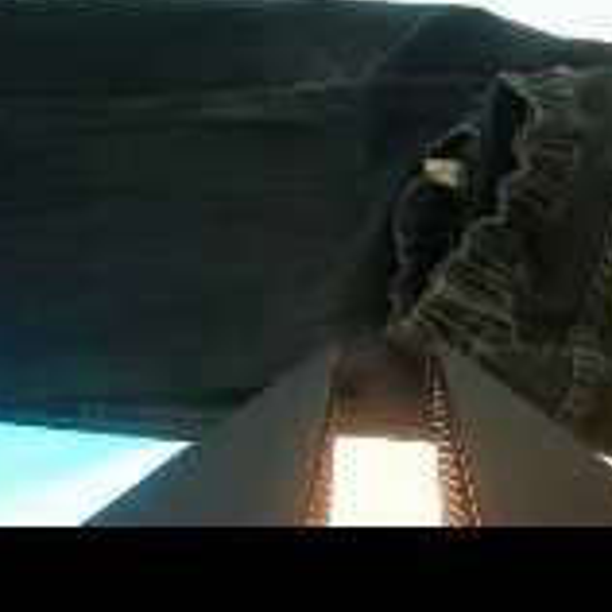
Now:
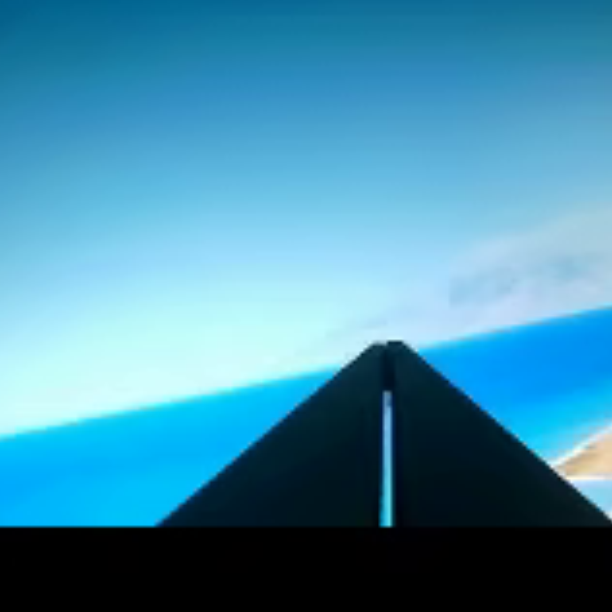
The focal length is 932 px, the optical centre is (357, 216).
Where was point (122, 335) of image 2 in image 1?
out of view
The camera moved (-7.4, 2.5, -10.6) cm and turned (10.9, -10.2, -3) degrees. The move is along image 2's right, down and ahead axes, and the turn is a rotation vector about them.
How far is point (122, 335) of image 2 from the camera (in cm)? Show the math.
In image 1: out of view, so can't triangulate
Estimated depth ≈ 56.8 cm
